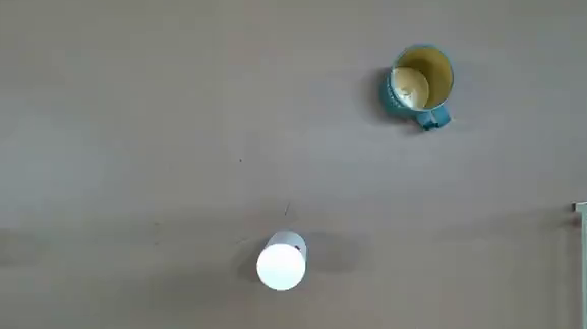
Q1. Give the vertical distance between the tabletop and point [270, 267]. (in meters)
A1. 0.108 m.

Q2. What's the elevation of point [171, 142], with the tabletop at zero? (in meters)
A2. 0.000 m.

